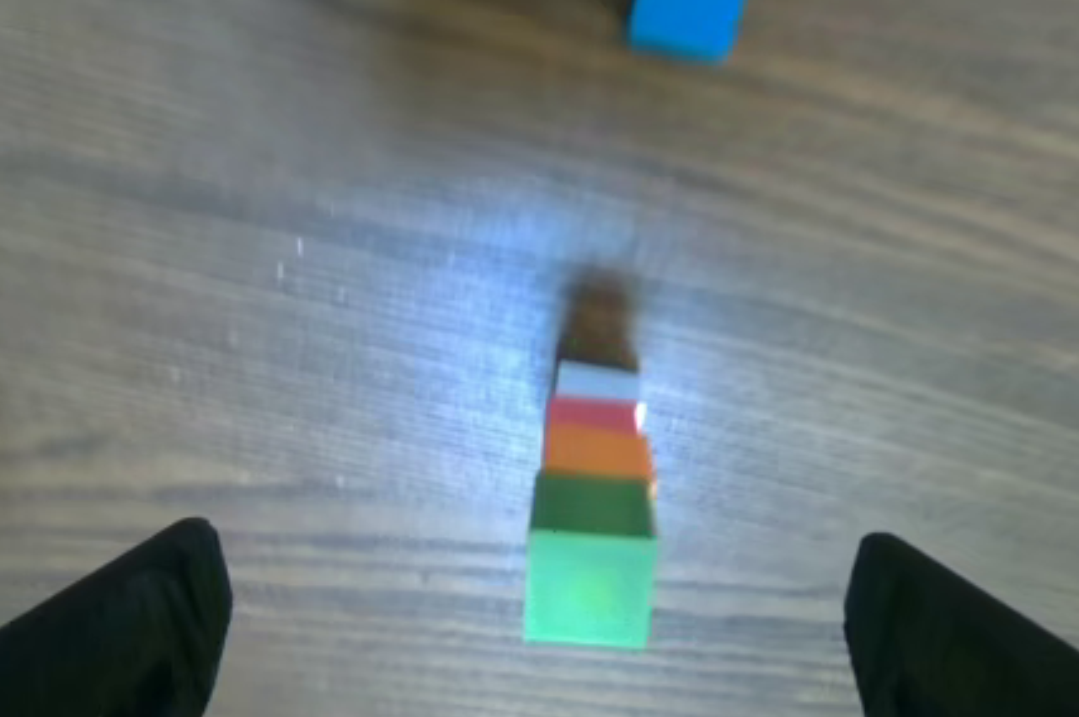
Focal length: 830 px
Q1. camera to the green cube distance pls
Measure in centimeters. Digits only.
A1. 16.1

Q2. How wide does the hand have to open to take the green cube in centimeters? Digits only.
A2. 2.4

